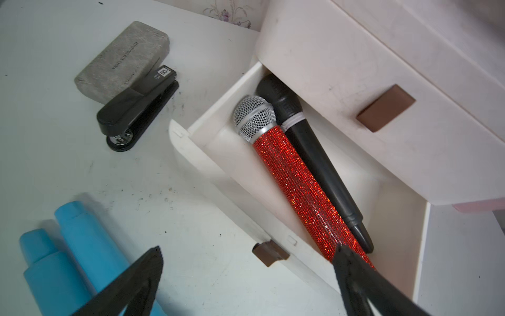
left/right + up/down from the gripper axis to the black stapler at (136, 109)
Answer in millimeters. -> Go 157 millimeters left and 30 millimeters up.
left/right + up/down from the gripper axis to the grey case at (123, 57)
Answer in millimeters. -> The gripper should go 202 millimeters left and 91 millimeters up.
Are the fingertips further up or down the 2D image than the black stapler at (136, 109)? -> In the 2D image, the fingertips appear further down.
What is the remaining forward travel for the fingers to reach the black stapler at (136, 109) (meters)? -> 0.186 meters ahead.
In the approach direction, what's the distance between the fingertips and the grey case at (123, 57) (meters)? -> Something like 0.257 meters.
